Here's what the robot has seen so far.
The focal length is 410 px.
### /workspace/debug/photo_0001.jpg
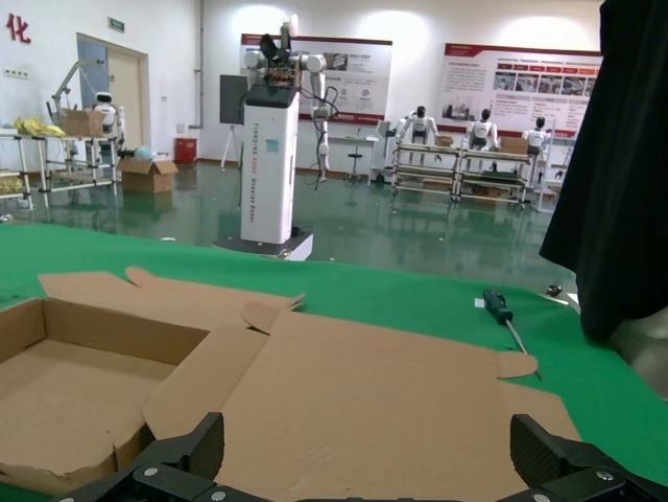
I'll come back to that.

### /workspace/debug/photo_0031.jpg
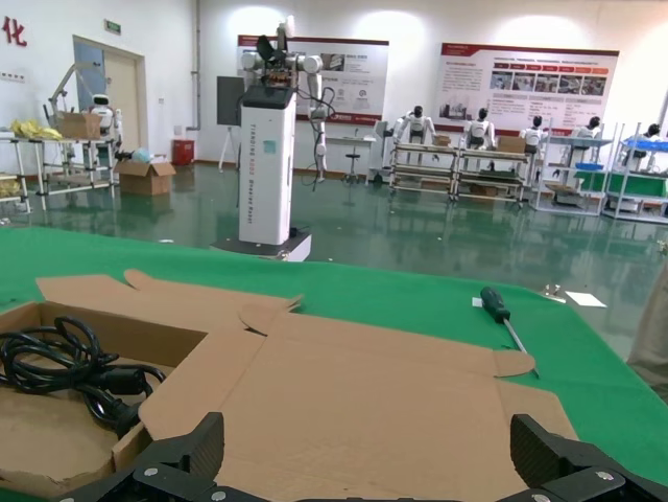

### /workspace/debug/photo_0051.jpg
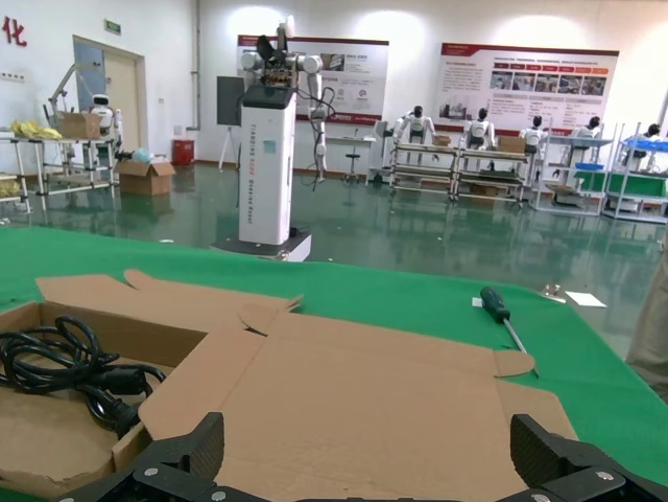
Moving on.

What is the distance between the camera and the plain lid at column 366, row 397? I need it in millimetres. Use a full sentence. The depth of the plain lid at column 366, row 397 is 384 mm.
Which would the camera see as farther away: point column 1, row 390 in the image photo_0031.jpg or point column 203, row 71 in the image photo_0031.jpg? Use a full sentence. Of point column 1, row 390 in the image photo_0031.jpg and point column 203, row 71 in the image photo_0031.jpg, the more remote from the camera is point column 203, row 71 in the image photo_0031.jpg.
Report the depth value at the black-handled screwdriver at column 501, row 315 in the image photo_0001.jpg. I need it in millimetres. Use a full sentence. Seen from the camera, the black-handled screwdriver at column 501, row 315 in the image photo_0001.jpg lies at a depth of 637 mm.
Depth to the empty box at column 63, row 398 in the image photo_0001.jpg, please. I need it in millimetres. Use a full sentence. The z-distance from the camera to the empty box at column 63, row 398 in the image photo_0001.jpg is 389 mm.
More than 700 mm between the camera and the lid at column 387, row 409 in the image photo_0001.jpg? No
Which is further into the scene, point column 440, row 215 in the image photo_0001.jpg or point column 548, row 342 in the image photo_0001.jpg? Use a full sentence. Out of point column 440, row 215 in the image photo_0001.jpg and point column 548, row 342 in the image photo_0001.jpg, the one further from the camera is point column 440, row 215 in the image photo_0001.jpg.
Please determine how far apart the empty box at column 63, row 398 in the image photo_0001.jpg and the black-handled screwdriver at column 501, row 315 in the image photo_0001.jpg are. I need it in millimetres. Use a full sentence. distance from the empty box at column 63, row 398 in the image photo_0001.jpg to the black-handled screwdriver at column 501, row 315 in the image photo_0001.jpg is roughly 579 mm
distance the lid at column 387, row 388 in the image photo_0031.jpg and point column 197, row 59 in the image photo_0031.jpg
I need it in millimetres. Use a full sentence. The segment joining the lid at column 387, row 388 in the image photo_0031.jpg and point column 197, row 59 in the image photo_0031.jpg has a length of 7510 mm.
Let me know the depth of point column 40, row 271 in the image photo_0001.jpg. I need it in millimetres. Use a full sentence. Point column 40, row 271 in the image photo_0001.jpg sits 685 mm from the camera.
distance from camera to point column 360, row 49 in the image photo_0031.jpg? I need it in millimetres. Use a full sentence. Measured from the camera, point column 360, row 49 in the image photo_0031.jpg is 6135 mm away.
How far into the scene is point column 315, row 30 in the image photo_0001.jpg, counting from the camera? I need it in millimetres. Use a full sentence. From the lens, point column 315, row 30 in the image photo_0001.jpg is about 6265 mm away.
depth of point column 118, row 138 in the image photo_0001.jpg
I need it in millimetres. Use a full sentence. The camera is separated from point column 118, row 138 in the image photo_0001.jpg by 4955 mm.
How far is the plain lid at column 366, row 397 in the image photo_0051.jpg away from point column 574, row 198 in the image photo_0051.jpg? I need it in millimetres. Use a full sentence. The vector from the plain lid at column 366, row 397 in the image photo_0051.jpg to point column 574, row 198 in the image photo_0051.jpg has a length of 6368 mm.
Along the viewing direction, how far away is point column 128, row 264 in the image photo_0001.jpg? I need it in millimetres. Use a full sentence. Point column 128, row 264 in the image photo_0001.jpg sits 756 mm from the camera.
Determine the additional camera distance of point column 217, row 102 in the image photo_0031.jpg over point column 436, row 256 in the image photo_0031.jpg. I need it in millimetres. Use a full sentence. Along the optical axis, point column 217, row 102 in the image photo_0031.jpg is offset behind point column 436, row 256 in the image photo_0031.jpg by 3108 mm.
